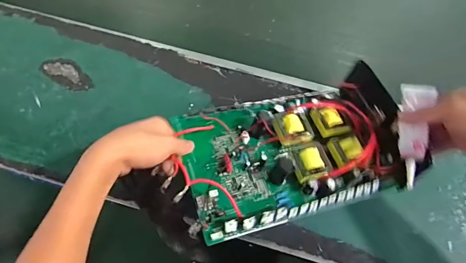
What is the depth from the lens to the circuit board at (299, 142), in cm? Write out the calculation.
Edges: (175, 197), (408, 130)
Actual size across the view ≈ 33.2 cm
Size in the image = √((408 − 175)² + (197 − 130)²) = 242 px
Focal length ≈ 340 px
Distance from the camera = focal length × actual size / size in the image = 340 × 33.2 / 242 = 46.6 cm
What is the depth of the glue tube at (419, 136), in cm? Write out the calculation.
Edges: (420, 84), (411, 189)
Actual size across the view ≈ 13.0 cm
Size in the image = √((420 − 411)² + (189 − 84)²) = 105 px
Distance from the camera = focal length × actual size / size in the image = 340 × 13.0 / 105 = 42.1 cm
